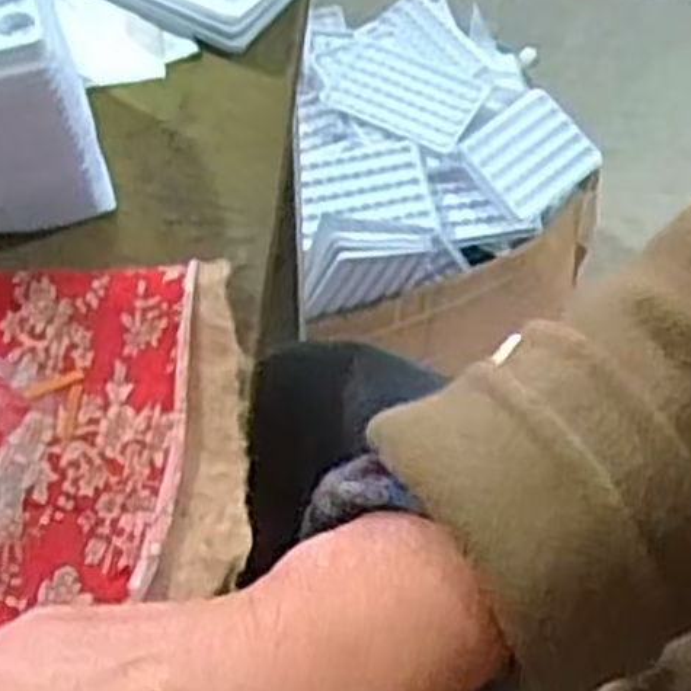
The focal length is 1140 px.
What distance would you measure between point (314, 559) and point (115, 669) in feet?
0.181

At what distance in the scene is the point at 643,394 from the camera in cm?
28.5

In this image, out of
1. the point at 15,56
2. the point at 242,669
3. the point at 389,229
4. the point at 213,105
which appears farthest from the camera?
the point at 389,229

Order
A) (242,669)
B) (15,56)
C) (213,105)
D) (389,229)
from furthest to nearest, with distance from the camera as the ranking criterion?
(389,229), (213,105), (15,56), (242,669)

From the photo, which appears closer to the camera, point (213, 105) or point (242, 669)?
point (242, 669)

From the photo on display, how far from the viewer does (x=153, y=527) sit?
14.55 inches

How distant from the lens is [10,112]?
1.330 ft

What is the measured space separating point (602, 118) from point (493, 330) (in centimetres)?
56.5

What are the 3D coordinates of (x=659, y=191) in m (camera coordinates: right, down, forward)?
(0.390, -0.192, 1.411)

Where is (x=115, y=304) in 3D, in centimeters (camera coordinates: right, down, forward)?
(-8.5, -1.5, 41.8)

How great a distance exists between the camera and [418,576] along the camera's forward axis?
10.68 inches

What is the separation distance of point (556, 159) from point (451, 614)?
78.9 cm

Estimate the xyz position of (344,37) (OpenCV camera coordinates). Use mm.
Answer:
(-1, -296, 1082)

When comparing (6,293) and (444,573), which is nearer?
(444,573)

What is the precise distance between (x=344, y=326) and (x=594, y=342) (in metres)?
0.665

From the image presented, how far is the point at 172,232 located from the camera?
1.529 ft

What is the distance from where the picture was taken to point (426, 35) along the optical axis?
104.8cm

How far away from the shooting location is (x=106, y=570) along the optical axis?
1.202ft

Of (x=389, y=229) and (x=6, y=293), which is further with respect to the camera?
(x=389, y=229)

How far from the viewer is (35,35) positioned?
0.384 m

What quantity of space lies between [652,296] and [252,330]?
174 millimetres

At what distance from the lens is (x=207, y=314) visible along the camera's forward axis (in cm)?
42.1

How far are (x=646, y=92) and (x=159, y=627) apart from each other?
136.3 cm
